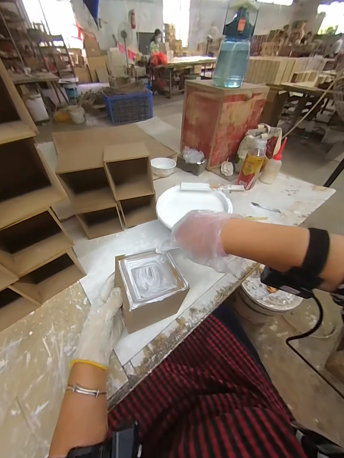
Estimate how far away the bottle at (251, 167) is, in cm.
70.1
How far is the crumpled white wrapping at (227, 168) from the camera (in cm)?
82.5
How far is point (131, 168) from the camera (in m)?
0.447
